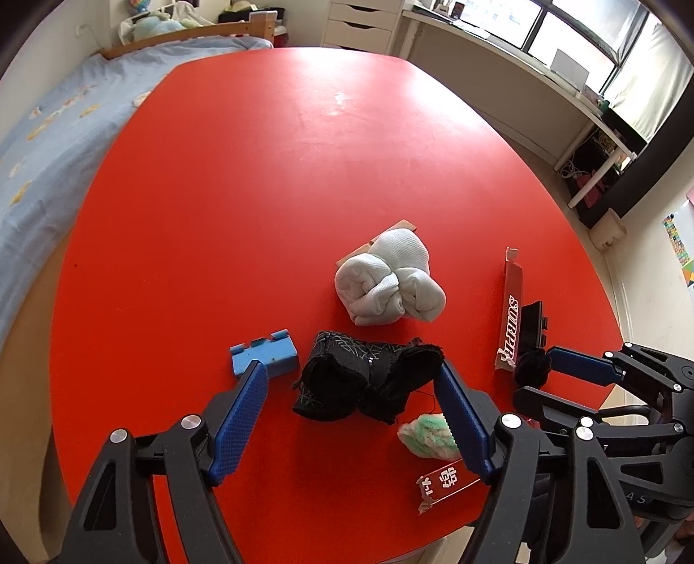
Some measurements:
| nearest pick (the red table at column 259, row 172, the green-white crumpled wad at column 427, row 434) | the green-white crumpled wad |
| farther from camera (the small red packet at column 445, row 484 vs the long red box at column 512, row 320) | the long red box |
| the blue block at column 265, row 354 depth estimate | 127 millimeters |
| the surface at column 325, row 498 camera range | 103 millimeters |
| farther-by the surface at column 542, row 170 vs the surface at column 256, row 396 | 1318 millimeters |
| the surface at column 164, row 187 depth value | 181 millimeters |
